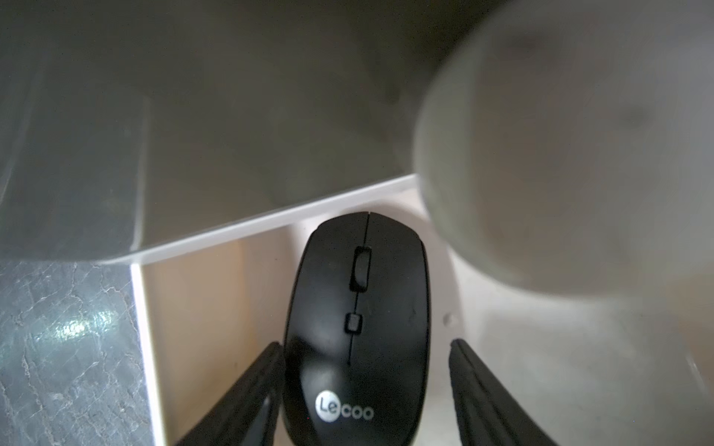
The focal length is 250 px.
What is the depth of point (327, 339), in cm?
8.9
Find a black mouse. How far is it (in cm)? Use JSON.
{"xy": [358, 316], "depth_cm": 9.1}
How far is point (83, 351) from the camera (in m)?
0.204
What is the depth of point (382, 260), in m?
0.098
